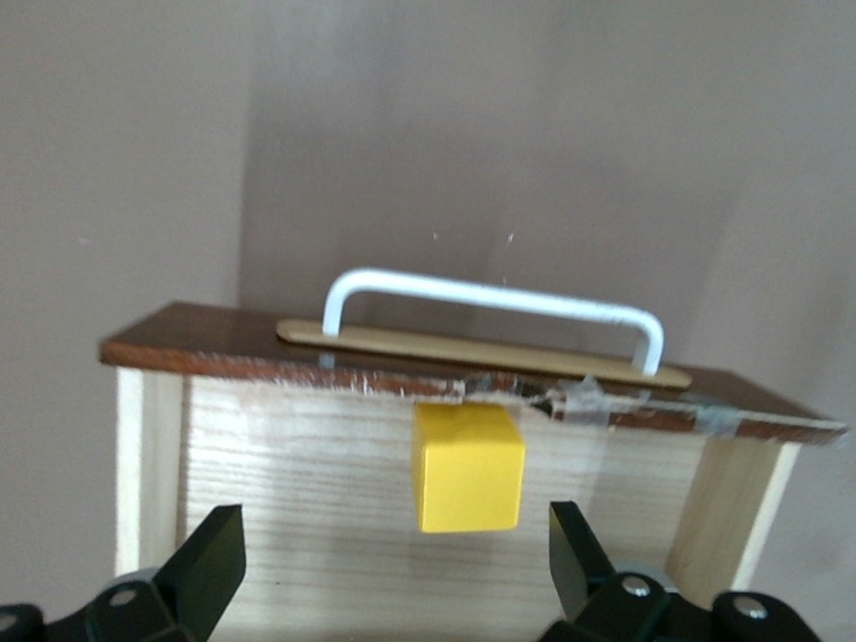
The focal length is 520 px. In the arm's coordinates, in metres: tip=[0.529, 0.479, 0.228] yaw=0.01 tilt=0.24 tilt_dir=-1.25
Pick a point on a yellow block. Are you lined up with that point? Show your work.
Yellow block: pixel (468, 444)
Where the gripper would land: (389, 299)
Offset right in the image ≈ 0.033 m
Offset up in the image ≈ -0.017 m
Image right, in the arm's axes = (cos(yaw), sin(yaw)) = (cos(0.01), sin(0.01)) = (1.000, 0.010)
Image up, in the arm's axes = (-sin(yaw), cos(yaw)) = (-0.010, 1.000)
Move = offset right × image right + offset up × image up = 0.033 × (1.000, 0.010) + (-0.017) × (-0.010, 1.000) = (0.033, -0.017) m
Goal = tip + move = (0.529, 0.479) + (0.033, -0.017) = (0.562, 0.462) m
Length of the move = √(0.033² + (-0.017)²) = 0.037 m
Lined up (within 0.02 m)? 0.037 ≥ 0.02, so no
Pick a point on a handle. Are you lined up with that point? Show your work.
Handle: pixel (364, 280)
Where the gripper would land: (389, 299)
Offset right in the image ≈ -0.010 m
Offset up in the image ≈ 0.053 m
Image right, in the arm's axes = (cos(yaw), sin(yaw)) = (cos(0.01), sin(0.01)) = (1.000, 0.010)
Image up, in the arm's axes = (-sin(yaw), cos(yaw)) = (-0.010, 1.000)
Move = offset right × image right + offset up × image up = -0.010 × (1.000, 0.010) + 0.053 × (-0.010, 1.000) = (-0.011, 0.053) m
Goal = tip + move = (0.529, 0.479) + (-0.011, 0.053) = (0.518, 0.532) m
Length of the move = √((-0.011)² + 0.053²) = 0.054 m
Lined up (within 0.02 m)? 0.054 ≥ 0.02, so no
